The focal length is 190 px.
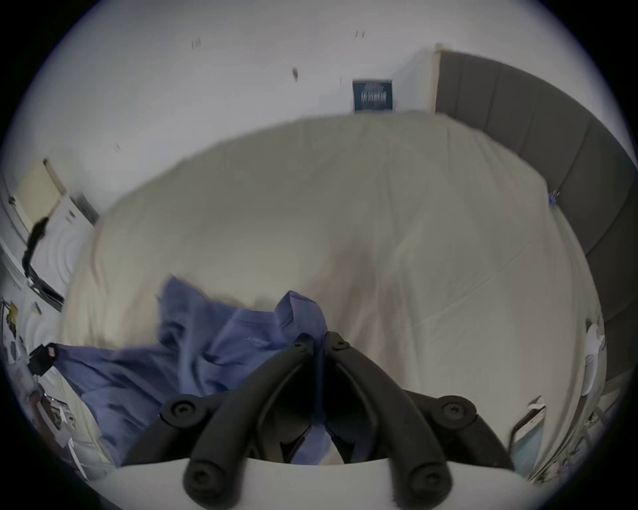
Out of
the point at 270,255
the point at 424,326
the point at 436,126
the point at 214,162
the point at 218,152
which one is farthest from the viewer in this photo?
the point at 218,152

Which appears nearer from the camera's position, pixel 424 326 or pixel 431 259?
pixel 424 326

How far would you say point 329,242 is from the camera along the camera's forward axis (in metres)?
0.25

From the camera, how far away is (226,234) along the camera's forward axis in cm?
29.0

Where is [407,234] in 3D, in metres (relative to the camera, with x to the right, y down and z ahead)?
(0.117, -0.027, 0.232)

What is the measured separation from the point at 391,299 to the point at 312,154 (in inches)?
14.06

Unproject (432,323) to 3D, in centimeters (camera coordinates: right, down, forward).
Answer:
(12.3, 7.4, 17.2)

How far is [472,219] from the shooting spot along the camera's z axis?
0.733 ft

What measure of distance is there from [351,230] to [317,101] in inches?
27.92

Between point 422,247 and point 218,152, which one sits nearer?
point 422,247

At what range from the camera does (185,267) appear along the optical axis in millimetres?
266

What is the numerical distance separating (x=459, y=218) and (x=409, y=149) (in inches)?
8.42

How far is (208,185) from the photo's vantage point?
0.42 m

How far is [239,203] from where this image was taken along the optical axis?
1.089 ft

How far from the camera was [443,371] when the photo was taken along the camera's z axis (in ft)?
0.47

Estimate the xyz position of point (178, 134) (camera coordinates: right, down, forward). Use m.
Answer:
(-0.648, -0.556, 0.586)

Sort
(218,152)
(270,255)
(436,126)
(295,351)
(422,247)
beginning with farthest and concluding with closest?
(218,152)
(436,126)
(270,255)
(422,247)
(295,351)

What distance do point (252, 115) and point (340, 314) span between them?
0.84 meters

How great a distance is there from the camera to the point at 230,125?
2.071 ft

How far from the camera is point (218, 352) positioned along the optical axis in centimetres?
17.0

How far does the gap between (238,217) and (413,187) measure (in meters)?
0.30

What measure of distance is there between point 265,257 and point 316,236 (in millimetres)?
75
